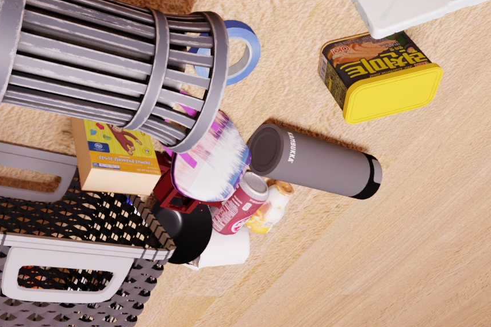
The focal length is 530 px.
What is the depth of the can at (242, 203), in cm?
90.4
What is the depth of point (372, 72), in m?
0.69
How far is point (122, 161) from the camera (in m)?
0.66
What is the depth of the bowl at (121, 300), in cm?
100.5
